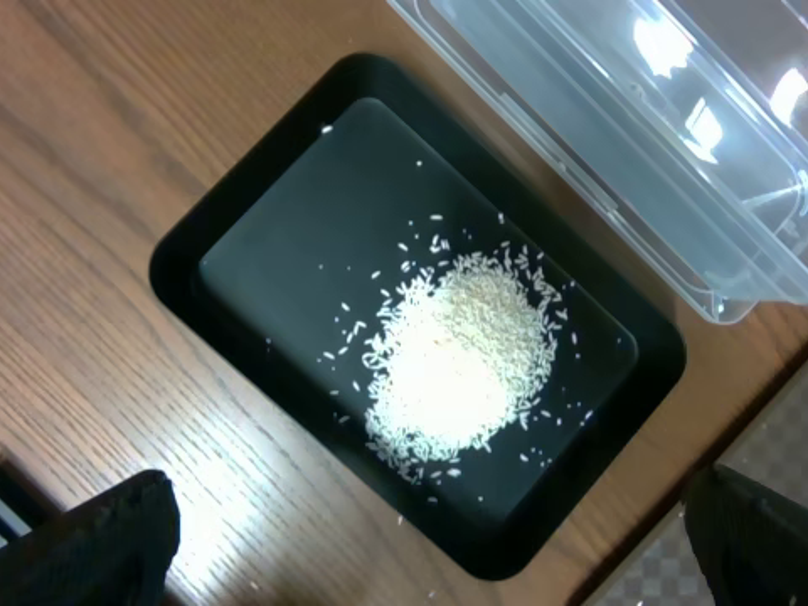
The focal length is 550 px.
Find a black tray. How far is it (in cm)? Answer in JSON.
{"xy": [366, 165], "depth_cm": 34.8}
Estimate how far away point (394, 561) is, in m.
0.340
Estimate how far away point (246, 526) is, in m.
0.332
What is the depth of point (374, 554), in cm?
33.9
